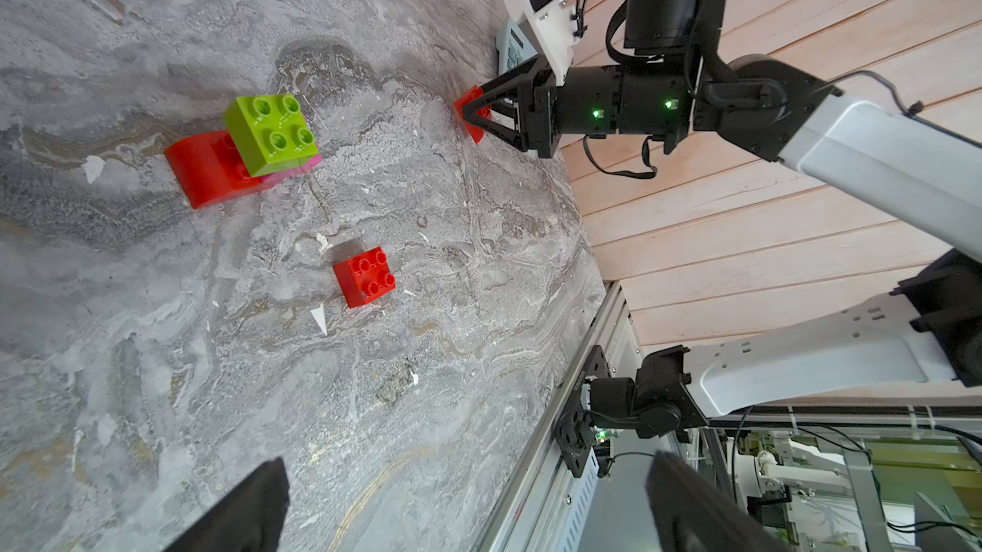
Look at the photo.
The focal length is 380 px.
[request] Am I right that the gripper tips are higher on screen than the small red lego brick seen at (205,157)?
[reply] No.
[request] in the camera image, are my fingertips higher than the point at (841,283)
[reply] No.
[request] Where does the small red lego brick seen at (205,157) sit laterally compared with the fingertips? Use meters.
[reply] About 0.138 m to the left, I think.
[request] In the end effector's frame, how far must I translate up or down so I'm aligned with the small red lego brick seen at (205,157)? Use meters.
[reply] It's 0.044 m up.
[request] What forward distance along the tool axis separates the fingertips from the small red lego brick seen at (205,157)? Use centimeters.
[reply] It's 13.6 cm.
